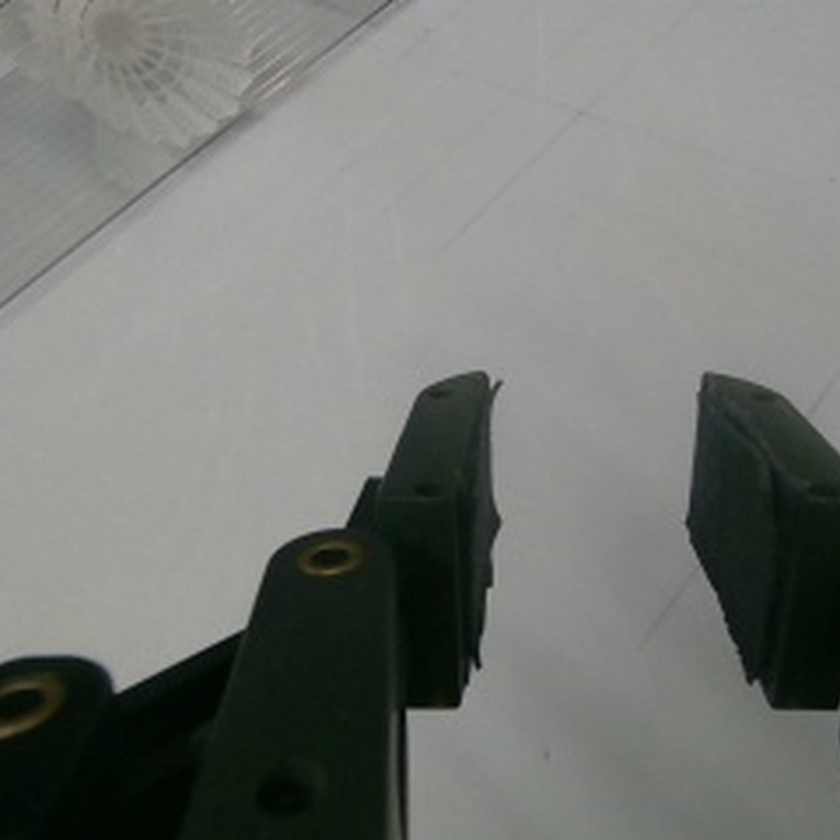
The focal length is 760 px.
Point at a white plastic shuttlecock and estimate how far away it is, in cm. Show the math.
Pixel: (145, 61)
Endpoints: (22, 73), (250, 73)
Size in pixels = 250 - 22 = 228 px
Physical size: about 9.4 cm
Distance from the camera = focal length * physical size / size in pixels = 760 * 9.4 / 228 = 31.3 cm
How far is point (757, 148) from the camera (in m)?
0.232
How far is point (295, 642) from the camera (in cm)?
6.1
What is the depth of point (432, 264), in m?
0.232
